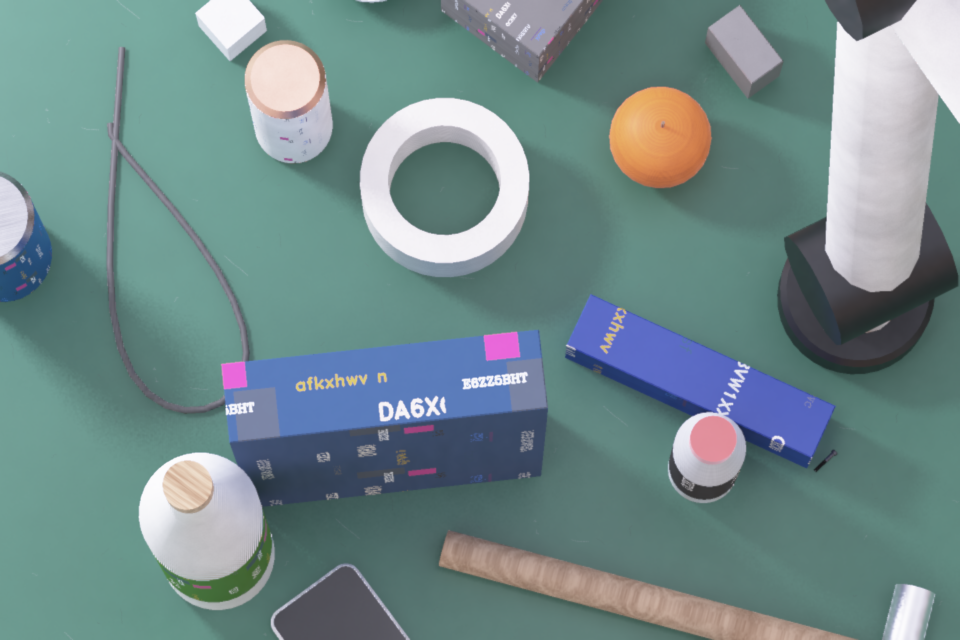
[request] Estimate how far from the lens the spot at column 456, row 578 is. Use a full sentence.
[reply] The camera is separated from the spot at column 456, row 578 by 2.73m.
[request] Estimate the distance from the camera to the spot at column 301, row 514. Use a full sentence.
[reply] The range from the camera to the spot at column 301, row 514 is 2.74m.
[request] depth from camera for the bottle located at column 207, row 530
Use a full sentence.
[reply] The bottle located at column 207, row 530 has a depth from the camera of 2.50m.
[request] Estimate how far the bottle located at column 207, row 530 lies from the spot at column 403, row 176 in the physical scene. Use a full sentence.
[reply] The direct distance between the spot at column 403, row 176 and the bottle located at column 207, row 530 works out to 0.38m.
[request] For this image, determine the depth of the spot at column 403, row 176. Use a full sentence.
[reply] From the look of it, the spot at column 403, row 176 is 2.78m from the camera.
